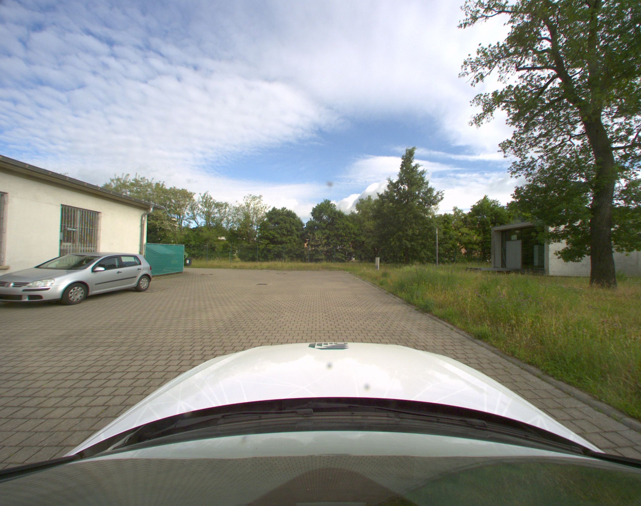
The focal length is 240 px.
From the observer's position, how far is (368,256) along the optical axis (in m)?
40.7

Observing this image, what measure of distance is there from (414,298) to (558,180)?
1047cm

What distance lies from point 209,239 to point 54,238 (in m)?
33.1

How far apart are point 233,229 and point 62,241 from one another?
101 ft

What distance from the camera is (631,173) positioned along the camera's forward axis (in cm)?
1152

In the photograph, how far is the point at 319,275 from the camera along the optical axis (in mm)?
18261

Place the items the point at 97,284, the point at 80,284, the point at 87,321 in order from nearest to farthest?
the point at 87,321, the point at 80,284, the point at 97,284

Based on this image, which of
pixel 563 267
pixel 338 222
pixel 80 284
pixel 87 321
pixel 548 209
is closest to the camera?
pixel 87 321

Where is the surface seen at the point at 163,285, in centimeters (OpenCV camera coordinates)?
(-747, 157, 1112)

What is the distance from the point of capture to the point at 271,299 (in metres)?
8.30

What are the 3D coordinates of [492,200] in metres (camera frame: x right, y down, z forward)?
(30.56, -9.26, 43.83)

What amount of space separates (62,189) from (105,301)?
515 centimetres

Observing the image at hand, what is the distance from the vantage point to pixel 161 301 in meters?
7.59

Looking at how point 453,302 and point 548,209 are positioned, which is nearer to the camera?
point 453,302

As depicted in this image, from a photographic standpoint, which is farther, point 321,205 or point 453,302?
point 321,205

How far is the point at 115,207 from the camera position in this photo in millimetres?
11363

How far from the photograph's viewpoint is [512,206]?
11.5m

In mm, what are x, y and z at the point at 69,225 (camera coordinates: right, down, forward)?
(-9965, -995, 9340)

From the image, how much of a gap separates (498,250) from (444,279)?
2135cm

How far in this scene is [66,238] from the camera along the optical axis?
9.28 metres

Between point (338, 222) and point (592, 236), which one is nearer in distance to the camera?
point (592, 236)

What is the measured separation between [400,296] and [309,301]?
3151 mm

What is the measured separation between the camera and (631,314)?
5160 millimetres
